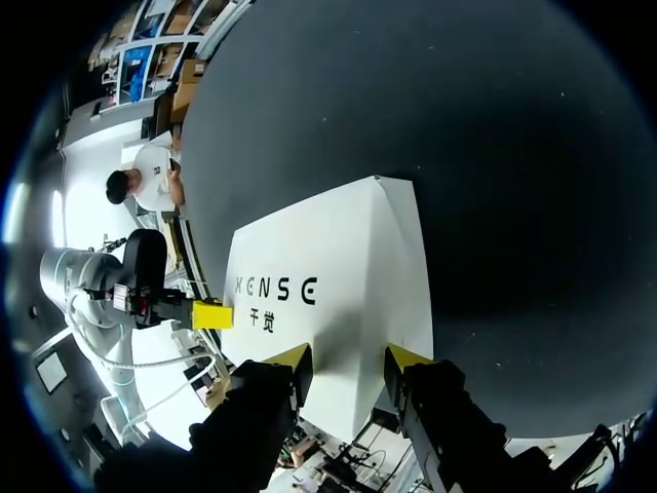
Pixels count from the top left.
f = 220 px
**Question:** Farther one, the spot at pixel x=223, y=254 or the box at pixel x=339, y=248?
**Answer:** The farther one is the spot at pixel x=223, y=254.

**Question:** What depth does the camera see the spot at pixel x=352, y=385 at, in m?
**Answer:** Estimated at 0.103 m.

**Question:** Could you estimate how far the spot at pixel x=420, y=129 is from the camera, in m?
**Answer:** Somewhere near 0.113 m.

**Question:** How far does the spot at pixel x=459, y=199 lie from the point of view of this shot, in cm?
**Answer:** Approximately 11.4 cm.

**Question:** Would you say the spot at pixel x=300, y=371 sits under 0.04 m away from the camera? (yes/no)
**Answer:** No

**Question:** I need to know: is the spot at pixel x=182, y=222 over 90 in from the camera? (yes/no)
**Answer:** No

